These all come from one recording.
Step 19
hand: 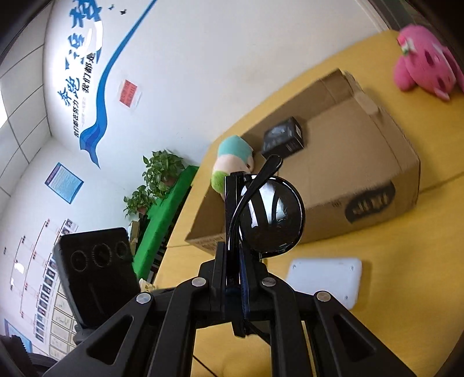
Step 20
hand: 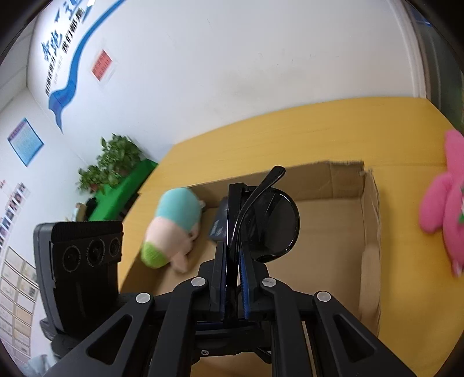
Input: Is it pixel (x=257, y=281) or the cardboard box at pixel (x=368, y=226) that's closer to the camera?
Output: pixel (x=257, y=281)
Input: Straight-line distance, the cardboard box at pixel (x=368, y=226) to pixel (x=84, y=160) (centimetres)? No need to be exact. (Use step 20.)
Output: 272
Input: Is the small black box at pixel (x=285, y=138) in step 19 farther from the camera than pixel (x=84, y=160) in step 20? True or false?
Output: false
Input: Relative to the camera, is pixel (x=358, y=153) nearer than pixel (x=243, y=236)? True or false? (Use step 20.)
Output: false
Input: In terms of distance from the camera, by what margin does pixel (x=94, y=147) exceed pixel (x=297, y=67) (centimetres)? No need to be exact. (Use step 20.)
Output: 95
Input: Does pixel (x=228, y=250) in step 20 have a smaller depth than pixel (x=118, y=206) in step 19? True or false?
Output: true
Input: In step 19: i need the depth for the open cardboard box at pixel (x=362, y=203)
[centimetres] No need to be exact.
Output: 15
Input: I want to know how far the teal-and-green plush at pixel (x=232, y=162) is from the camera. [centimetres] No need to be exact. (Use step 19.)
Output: 46
